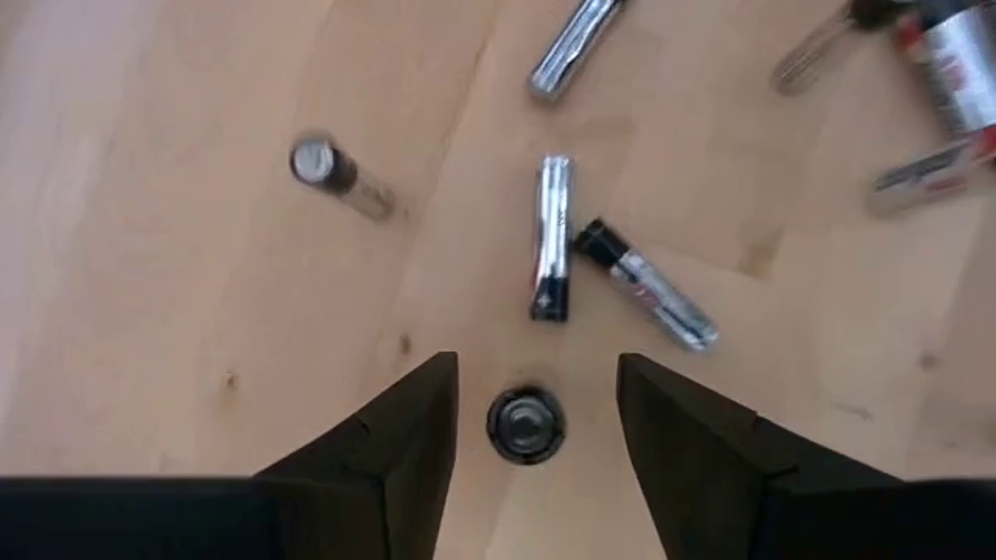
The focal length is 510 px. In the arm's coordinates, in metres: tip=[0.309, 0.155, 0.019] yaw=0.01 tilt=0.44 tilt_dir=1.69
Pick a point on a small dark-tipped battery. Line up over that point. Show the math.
Small dark-tipped battery: at (551, 282)
Where the gripper would land: (545, 364)
Error right in the picture ≈ 0.001 m
Error up in the picture ≈ 0.021 m
Picture right, in the arm's axes = (cos(yaw), sin(yaw)) = (cos(0.01), sin(0.01)) = (1.000, 0.010)
Picture up, in the arm's axes = (-sin(yaw), cos(yaw)) = (-0.010, 1.000)
Move = error right × picture right + error up × picture up = 0.001 × (1.000, 0.010) + 0.021 × (-0.010, 1.000) = (0.001, 0.021) m
New position = tip + move = (0.309, 0.155) + (0.001, 0.021) = (0.310, 0.176) m
Distance to move = √(0.001² + 0.021²) = 0.021 m
Lined up before the move (within 0.02 m)? 0.021 ≥ 0.02, so no
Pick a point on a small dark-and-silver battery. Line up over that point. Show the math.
Small dark-and-silver battery: at (327, 170)
Where the gripper would land: (545, 364)
Error right in the picture ≈ -0.044 m
Error up in the picture ≈ 0.040 m
Picture right, in the arm's axes = (cos(yaw), sin(yaw)) = (cos(0.01), sin(0.01)) = (1.000, 0.010)
Picture up, in the arm's axes = (-sin(yaw), cos(yaw)) = (-0.010, 1.000)
Move = error right × picture right + error up × picture up = -0.044 × (1.000, 0.010) + 0.040 × (-0.010, 1.000) = (-0.044, 0.040) m
New position = tip + move = (0.309, 0.155) + (-0.044, 0.040) = (0.265, 0.195) m
Distance to move = √((-0.044)² + 0.040²) = 0.059 m
Lined up before the move (within 0.02 m)? 0.059 ≥ 0.02, so no
